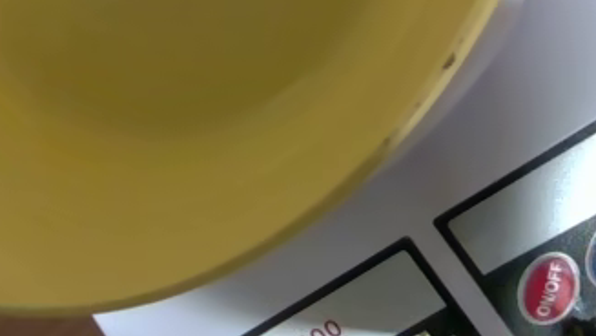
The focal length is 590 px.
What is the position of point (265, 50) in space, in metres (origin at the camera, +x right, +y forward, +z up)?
(-0.006, 0.102, 0.020)

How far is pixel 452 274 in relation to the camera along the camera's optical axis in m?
0.12

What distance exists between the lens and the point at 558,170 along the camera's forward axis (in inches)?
4.45

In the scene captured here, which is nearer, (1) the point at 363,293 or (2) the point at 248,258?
(2) the point at 248,258

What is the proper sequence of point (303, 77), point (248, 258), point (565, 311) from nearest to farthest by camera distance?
point (248, 258) → point (303, 77) → point (565, 311)

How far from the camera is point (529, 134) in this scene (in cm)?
11.2

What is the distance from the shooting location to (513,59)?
11.0 centimetres

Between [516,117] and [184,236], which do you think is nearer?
[184,236]

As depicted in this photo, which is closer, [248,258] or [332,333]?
[248,258]

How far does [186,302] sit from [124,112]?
0.05 meters

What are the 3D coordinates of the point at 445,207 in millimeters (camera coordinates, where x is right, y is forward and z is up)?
(29, 118, -8)

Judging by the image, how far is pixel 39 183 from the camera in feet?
0.29

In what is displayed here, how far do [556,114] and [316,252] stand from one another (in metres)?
0.05

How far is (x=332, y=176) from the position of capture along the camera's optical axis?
0.197ft

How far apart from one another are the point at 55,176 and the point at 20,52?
0.098ft

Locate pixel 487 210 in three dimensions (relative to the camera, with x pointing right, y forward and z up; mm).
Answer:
(36, 117, -8)

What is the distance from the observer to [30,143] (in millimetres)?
98

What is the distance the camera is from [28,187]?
8.8 cm

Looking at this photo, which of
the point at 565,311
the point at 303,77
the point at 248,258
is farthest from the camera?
the point at 565,311

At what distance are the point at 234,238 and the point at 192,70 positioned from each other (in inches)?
1.94

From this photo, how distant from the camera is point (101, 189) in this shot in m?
0.09

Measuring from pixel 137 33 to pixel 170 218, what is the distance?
4.3cm
